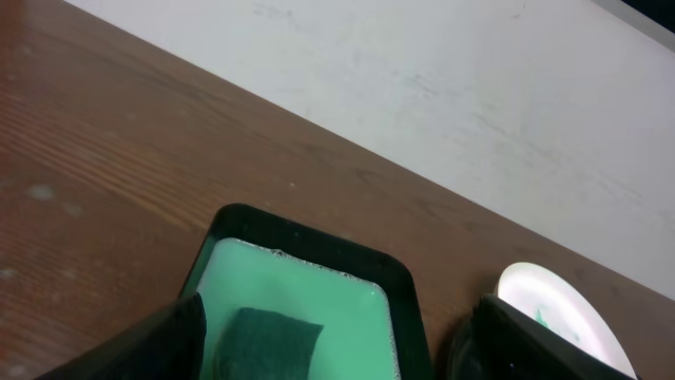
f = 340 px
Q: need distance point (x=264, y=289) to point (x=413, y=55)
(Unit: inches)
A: It comes to 16.8 inches.
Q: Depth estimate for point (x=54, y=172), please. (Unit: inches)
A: I'd say 11.2 inches.
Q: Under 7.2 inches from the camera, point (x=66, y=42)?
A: No
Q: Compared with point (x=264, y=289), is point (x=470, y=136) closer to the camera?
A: No
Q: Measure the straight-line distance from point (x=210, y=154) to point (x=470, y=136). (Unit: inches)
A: About 16.7 inches.
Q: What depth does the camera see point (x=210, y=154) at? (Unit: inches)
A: Its depth is about 15.8 inches.
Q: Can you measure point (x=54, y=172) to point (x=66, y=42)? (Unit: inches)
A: About 10.9 inches, straight-line.
